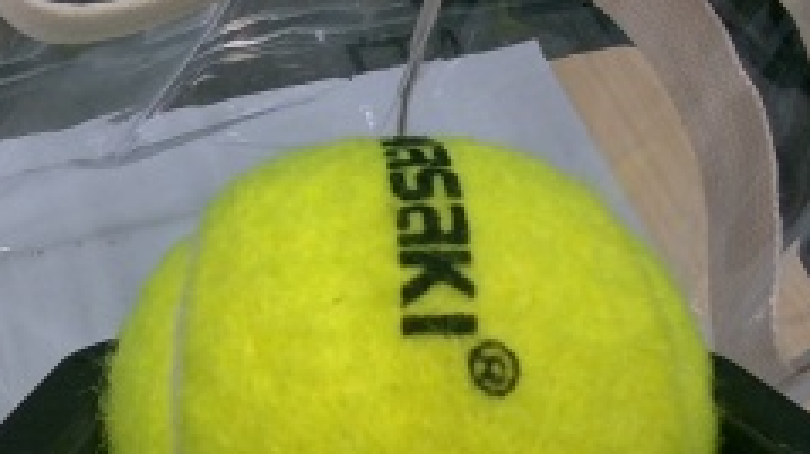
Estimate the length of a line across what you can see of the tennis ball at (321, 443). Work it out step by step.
Real size ≈ 5.9 cm
Opposite edges: (110, 443), (713, 443)
Apparent size = 713 - 110 = 603 px
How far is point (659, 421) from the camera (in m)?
0.066
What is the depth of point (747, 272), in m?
0.188
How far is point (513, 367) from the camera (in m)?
0.063
